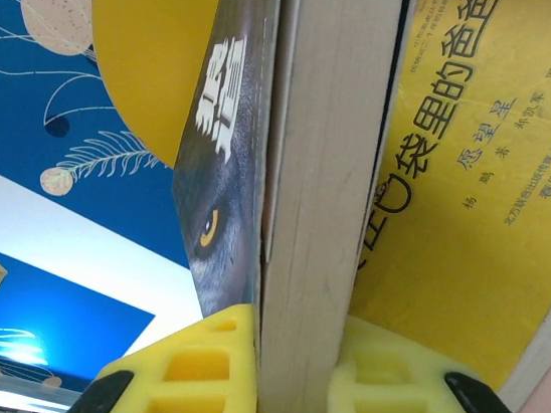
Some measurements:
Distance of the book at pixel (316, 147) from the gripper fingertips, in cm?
5.7
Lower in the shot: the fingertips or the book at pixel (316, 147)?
the fingertips
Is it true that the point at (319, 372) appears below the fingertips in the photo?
yes
